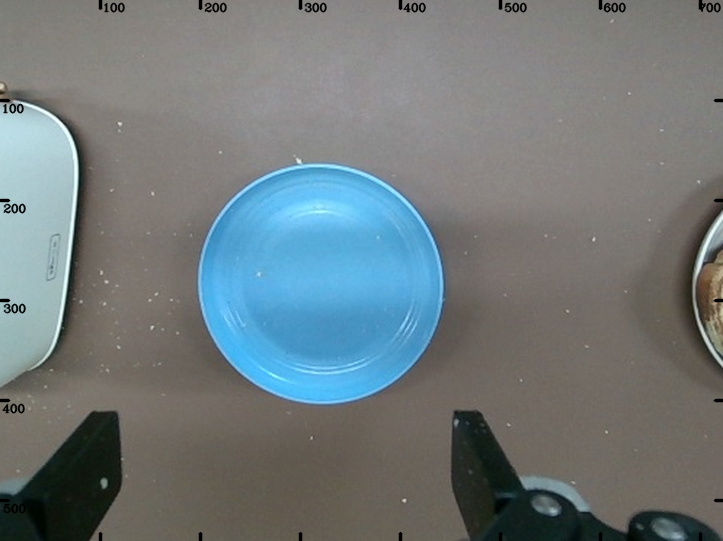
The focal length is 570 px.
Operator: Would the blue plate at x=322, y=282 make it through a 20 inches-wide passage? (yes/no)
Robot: yes
